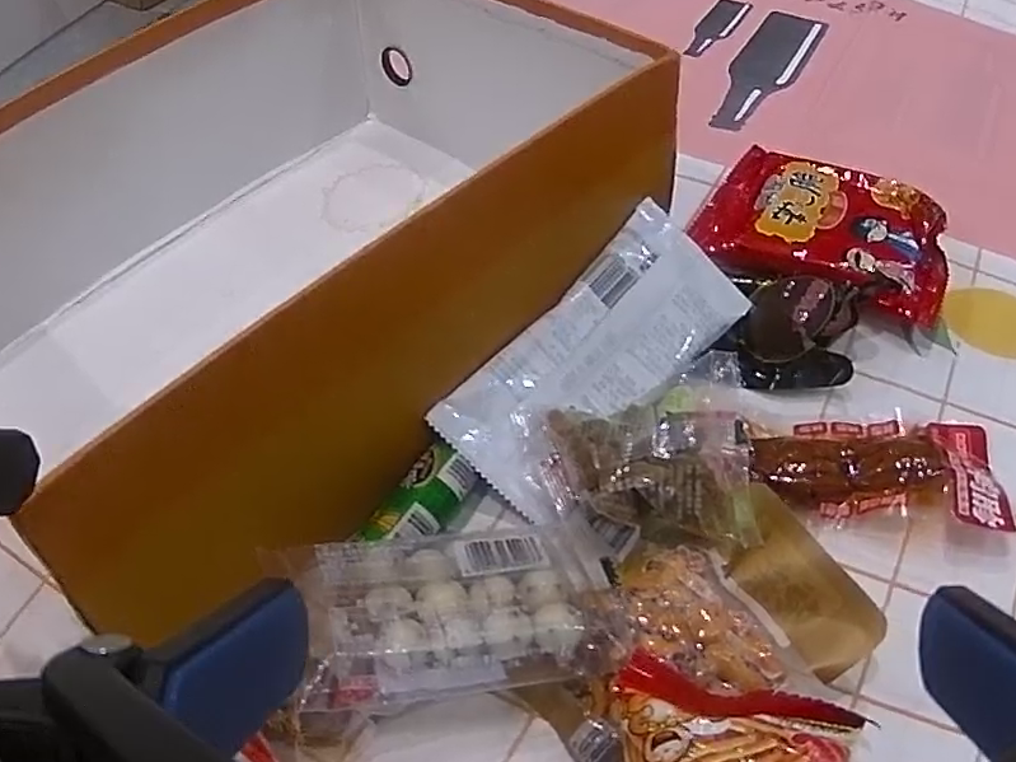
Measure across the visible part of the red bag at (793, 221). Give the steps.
Actual size ≈ 11.9 cm
Edge pixels: (709, 194), (947, 270)
Apparent size = √((947 − 709)² + (270 − 194)²) = 250 px
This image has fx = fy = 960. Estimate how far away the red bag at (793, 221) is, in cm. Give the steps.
Depth = focal length × actual size ÷ apparent size = 960 × 11.9 ÷ 250 = 45.7 cm
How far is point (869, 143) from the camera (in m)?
0.527
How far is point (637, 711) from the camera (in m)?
0.257
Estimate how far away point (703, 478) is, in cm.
31.2
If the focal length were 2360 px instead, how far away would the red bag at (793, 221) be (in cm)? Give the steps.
Depth = focal length × actual size ÷ apparent size = 2360 × 11.9 ÷ 250 = 112.3 cm
